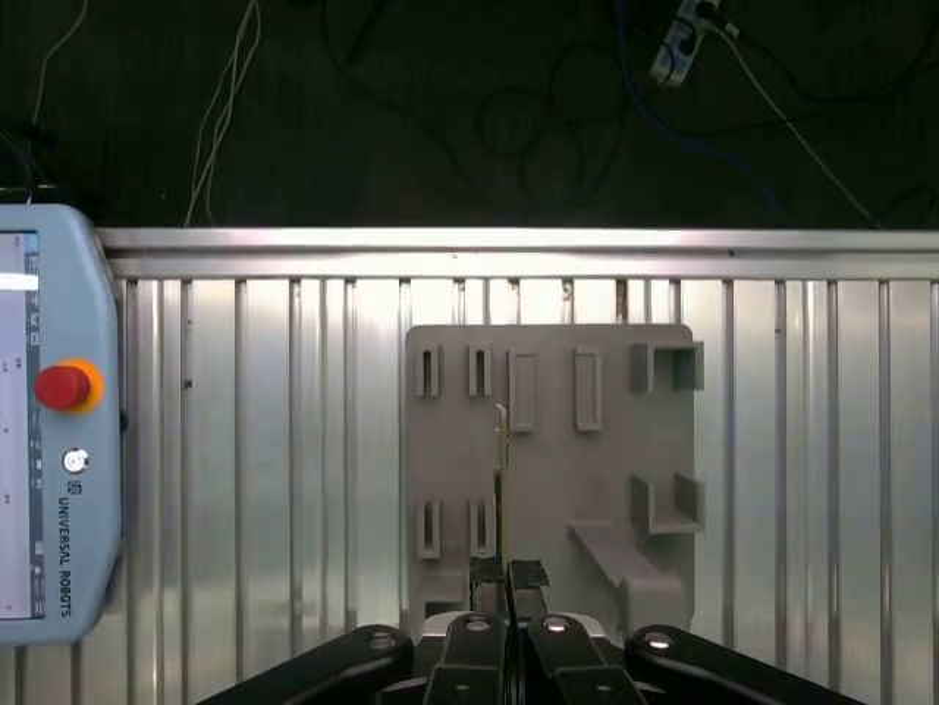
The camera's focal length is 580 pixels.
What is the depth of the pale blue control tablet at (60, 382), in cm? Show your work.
Real span ≈ 29.3 cm
Endpoints: (60, 206), (60, 642)
Span in the image = 642 - 206 = 436 px
Distance from the camera = focal length × real span / span in the image = 580 × 29.3 / 436 = 39.0 cm
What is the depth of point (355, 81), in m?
1.26
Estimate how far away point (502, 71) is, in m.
1.26
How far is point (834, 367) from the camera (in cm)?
43.1
